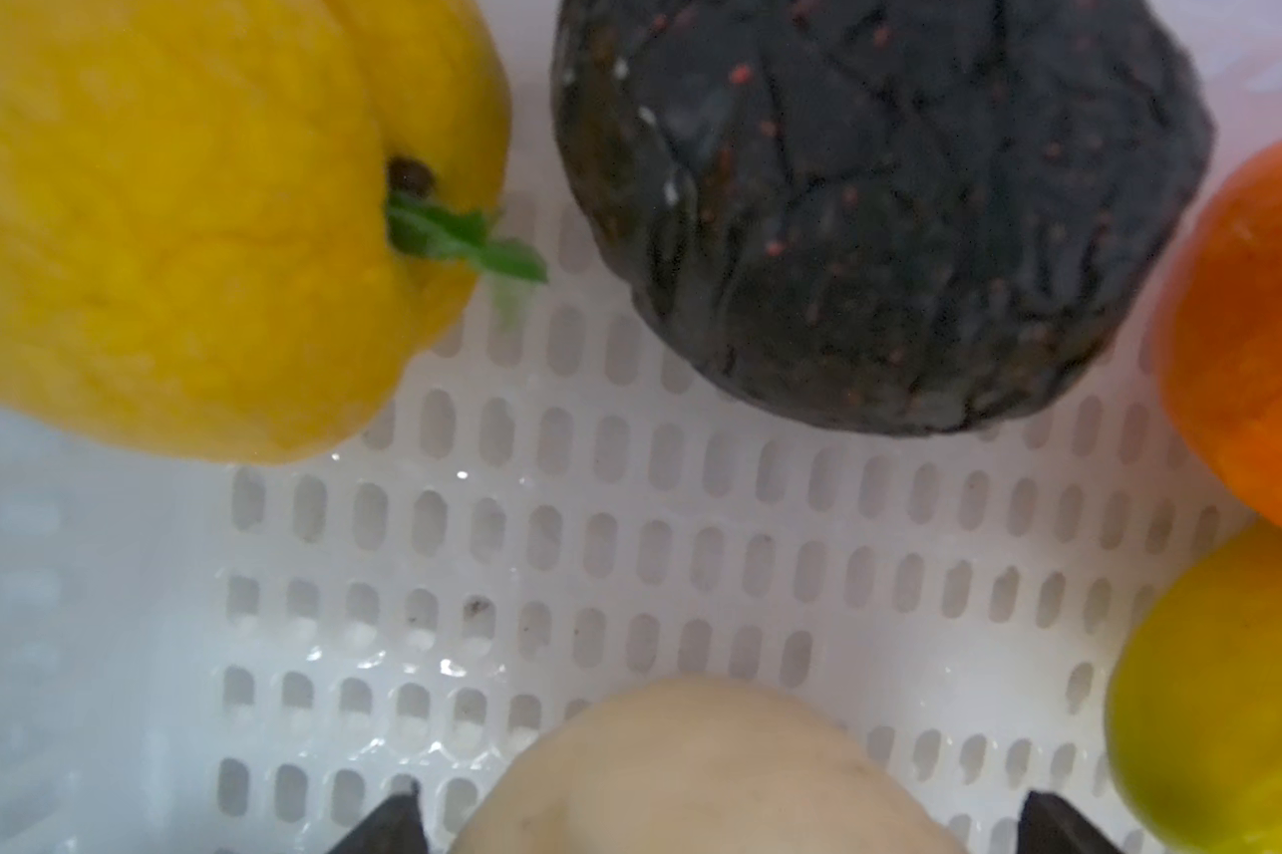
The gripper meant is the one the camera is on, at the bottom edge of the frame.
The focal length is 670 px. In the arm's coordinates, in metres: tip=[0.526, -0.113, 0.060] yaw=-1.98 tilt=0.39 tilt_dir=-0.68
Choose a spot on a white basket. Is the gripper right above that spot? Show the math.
White basket: pixel (616, 529)
Going straight down, the gripper lands at: (705, 732)
Gap right in the picture ≈ -0.016 m
Gap up in the picture ≈ 0.037 m
Picture right, in the arm's axes = (cos(yaw), sin(yaw)) = (cos(-1.98), sin(-1.98)) = (-0.398, -0.917)
Picture up, in the arm's axes = (-sin(yaw), cos(yaw)) = (0.917, -0.398)
Move = gap right * picture right + gap up * picture up = -0.016 * (-0.398, -0.917) + 0.037 * (0.917, -0.398) = (0.040, 0.000) m
Target = tip + move = (0.526, -0.113) + (0.040, 0.000) = (0.566, -0.113) m
Distance to move = sqrt(0.040^2 + 0.000^2) = 0.040 m
Lined up (within 0.02 m)? 0.040 >= 0.02, so no
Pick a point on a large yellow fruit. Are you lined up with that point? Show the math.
Large yellow fruit: pixel (100, 156)
Going straight down, the gripper lands at: (705, 732)
Gap right in the picture ≈ -0.049 m
Gap up in the picture ≈ 0.075 m
Picture right, in the arm's axes = (cos(yaw), sin(yaw)) = (cos(-1.98), sin(-1.98)) = (-0.398, -0.917)
Picture up, in the arm's axes = (-sin(yaw), cos(yaw)) = (0.917, -0.398)
Move = gap right * picture right + gap up * picture up = -0.049 * (-0.398, -0.917) + 0.075 * (0.917, -0.398) = (0.088, 0.015) m
Target = tip + move = (0.526, -0.113) + (0.088, 0.015) = (0.614, -0.098) m
Distance to move = sqrt(0.088^2 + 0.015^2) = 0.089 m
Lined up (within 0.02 m)? 0.089 >= 0.02, so no
